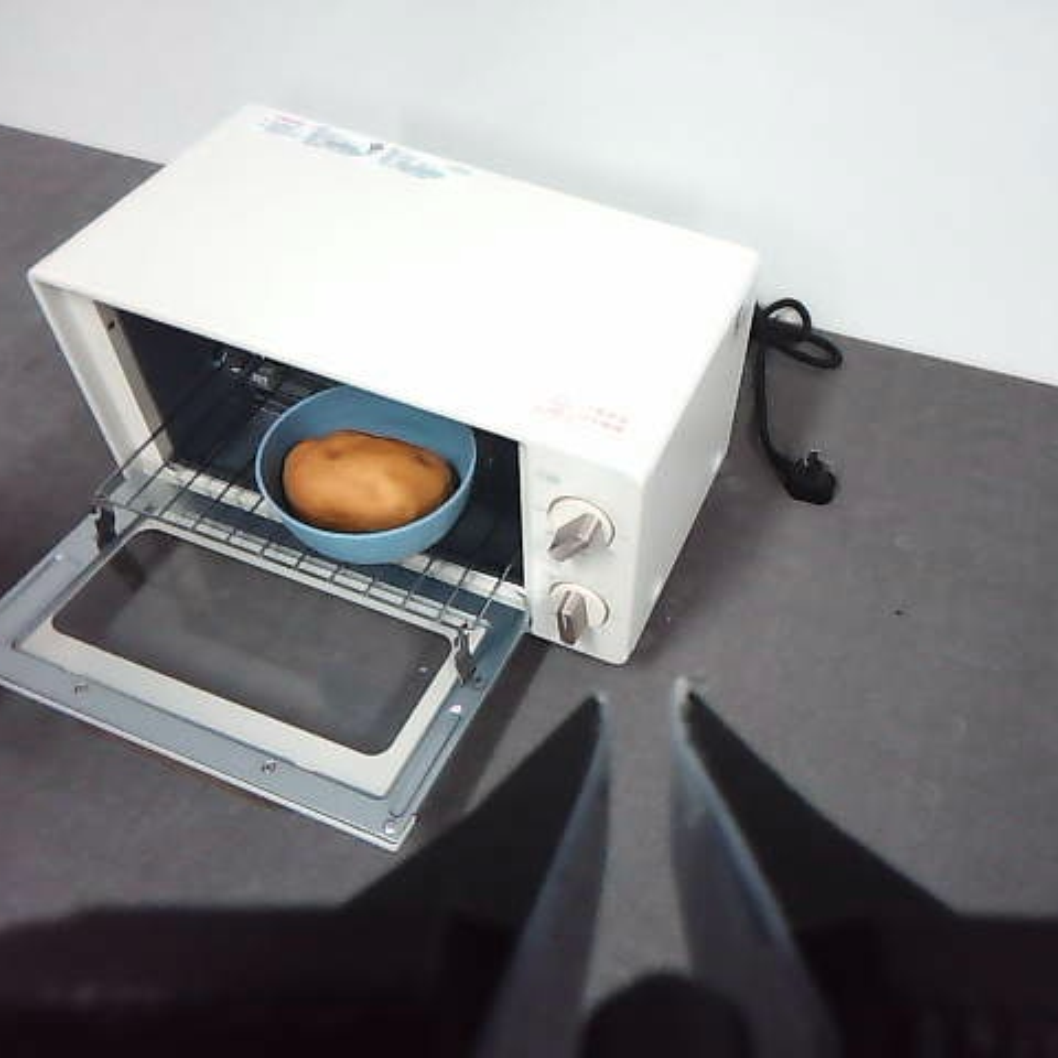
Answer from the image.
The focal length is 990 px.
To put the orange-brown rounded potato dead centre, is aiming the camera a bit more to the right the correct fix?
no
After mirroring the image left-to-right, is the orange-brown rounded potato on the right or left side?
right
